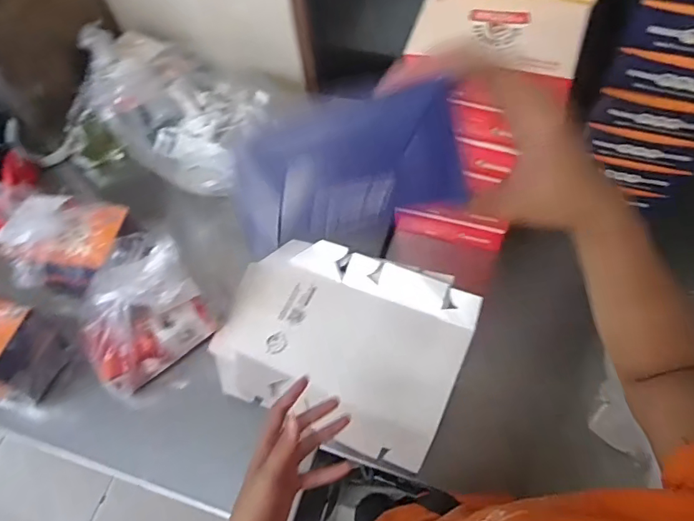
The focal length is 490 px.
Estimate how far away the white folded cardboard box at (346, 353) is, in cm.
75.8
